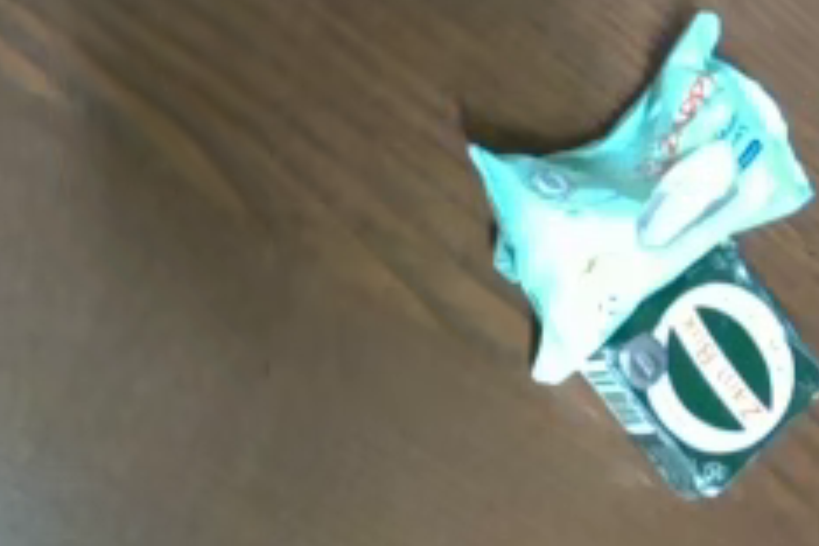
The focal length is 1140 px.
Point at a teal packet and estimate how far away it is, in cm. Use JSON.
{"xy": [708, 372], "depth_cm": 37.5}
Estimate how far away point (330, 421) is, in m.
0.369
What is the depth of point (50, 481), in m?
0.348
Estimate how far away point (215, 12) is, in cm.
36.0
